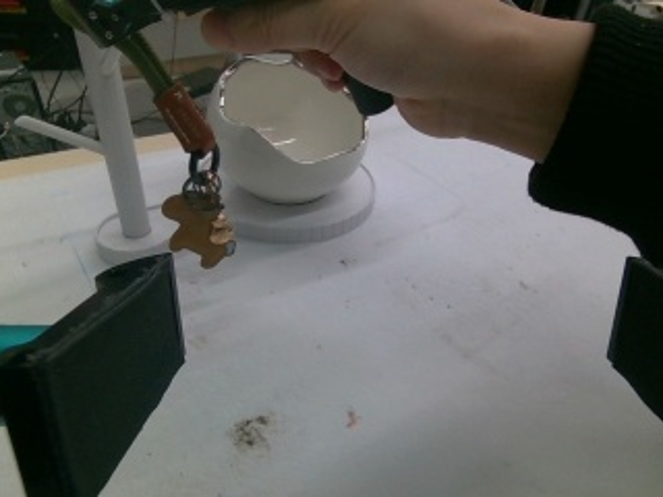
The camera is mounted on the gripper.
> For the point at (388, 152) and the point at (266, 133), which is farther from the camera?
the point at (388, 152)
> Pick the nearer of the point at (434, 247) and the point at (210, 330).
the point at (210, 330)
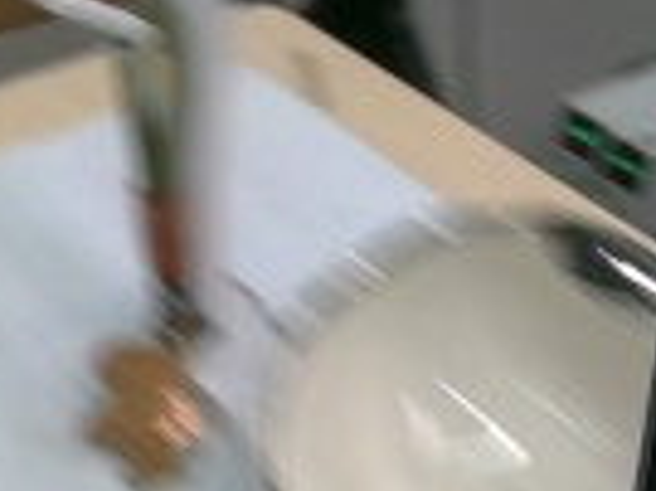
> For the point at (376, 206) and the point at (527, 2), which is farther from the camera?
the point at (527, 2)
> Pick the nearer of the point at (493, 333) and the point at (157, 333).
the point at (493, 333)
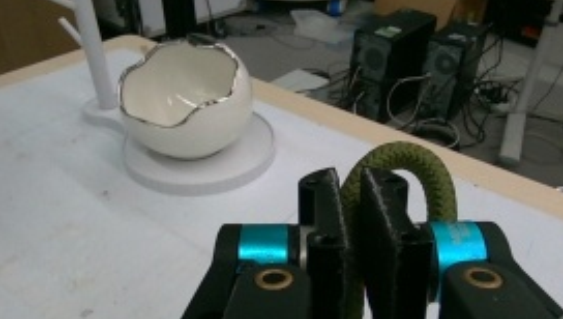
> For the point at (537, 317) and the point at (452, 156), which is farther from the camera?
the point at (452, 156)
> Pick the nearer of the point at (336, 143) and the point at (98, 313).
the point at (98, 313)
